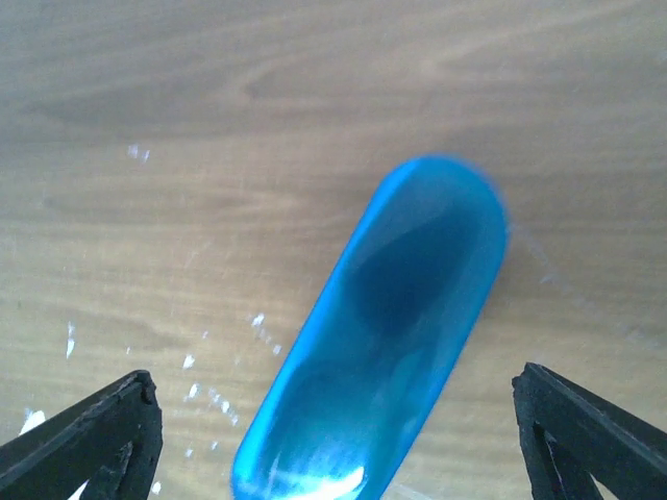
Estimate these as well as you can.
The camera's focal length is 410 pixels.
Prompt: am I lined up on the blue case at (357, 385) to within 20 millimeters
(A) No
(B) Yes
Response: (A)

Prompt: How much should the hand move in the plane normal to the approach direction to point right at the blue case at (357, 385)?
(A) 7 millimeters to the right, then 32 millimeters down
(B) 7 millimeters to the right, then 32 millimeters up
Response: (A)

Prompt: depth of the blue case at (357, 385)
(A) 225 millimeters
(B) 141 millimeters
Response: (B)

